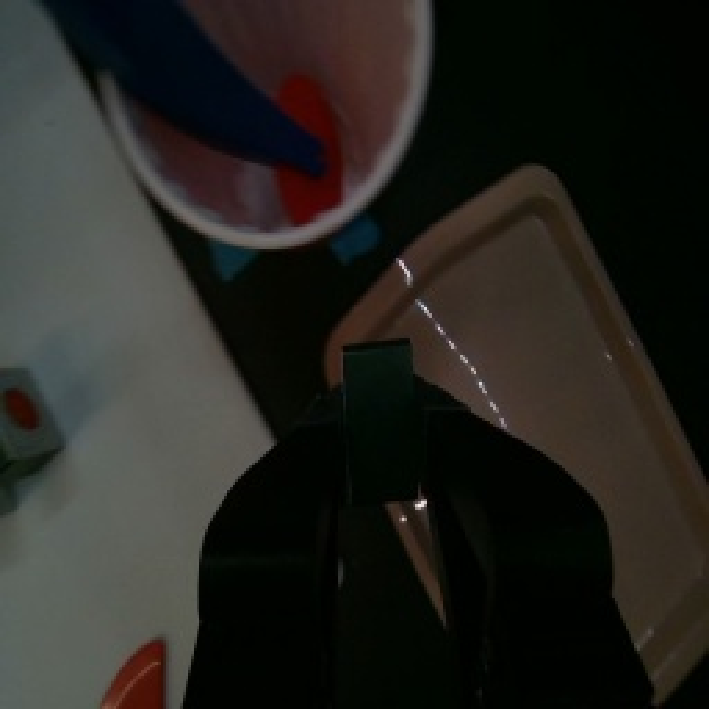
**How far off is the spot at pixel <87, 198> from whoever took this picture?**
Estimated at 22.6 cm.

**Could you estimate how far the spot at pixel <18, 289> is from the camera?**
Around 22.4 cm.

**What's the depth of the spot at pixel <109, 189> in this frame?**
Roughly 22.7 cm from the viewpoint.

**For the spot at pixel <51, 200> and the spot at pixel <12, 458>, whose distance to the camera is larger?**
The spot at pixel <51, 200>.

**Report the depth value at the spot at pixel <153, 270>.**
Depth: 22.7 cm.

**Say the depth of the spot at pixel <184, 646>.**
I'd say 22.4 cm.

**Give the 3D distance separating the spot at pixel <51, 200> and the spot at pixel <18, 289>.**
The distance is about 3.9 cm.

